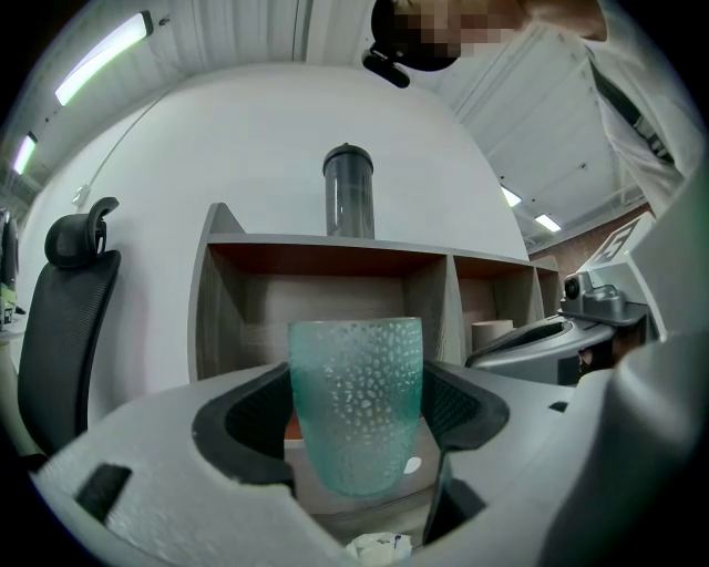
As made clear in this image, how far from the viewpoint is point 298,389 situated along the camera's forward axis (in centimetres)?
6.8

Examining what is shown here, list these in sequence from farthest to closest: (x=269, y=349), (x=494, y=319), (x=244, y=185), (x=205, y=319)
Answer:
(x=494, y=319) > (x=244, y=185) > (x=269, y=349) > (x=205, y=319)

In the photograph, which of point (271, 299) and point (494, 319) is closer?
point (271, 299)

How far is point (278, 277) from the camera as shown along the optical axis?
0.912 feet

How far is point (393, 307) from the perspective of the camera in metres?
0.32

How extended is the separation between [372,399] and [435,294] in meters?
0.21

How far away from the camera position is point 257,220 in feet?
0.96

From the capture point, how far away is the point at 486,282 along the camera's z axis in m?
0.39

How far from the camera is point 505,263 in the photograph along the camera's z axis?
0.26 metres

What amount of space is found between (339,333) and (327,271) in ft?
0.72

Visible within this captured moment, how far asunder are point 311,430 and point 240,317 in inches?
9.21

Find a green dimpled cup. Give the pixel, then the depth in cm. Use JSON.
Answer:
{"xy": [358, 405], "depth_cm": 6.0}

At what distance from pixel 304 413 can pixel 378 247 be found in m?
0.17

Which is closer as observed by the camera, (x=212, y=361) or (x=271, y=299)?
(x=212, y=361)

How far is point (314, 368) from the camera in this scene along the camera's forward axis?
63mm

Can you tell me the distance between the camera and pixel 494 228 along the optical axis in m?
0.47

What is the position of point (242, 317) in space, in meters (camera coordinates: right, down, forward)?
(-0.182, 0.056, 0.236)

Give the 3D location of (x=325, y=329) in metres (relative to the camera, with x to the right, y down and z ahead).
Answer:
(-0.012, 0.018, 0.064)
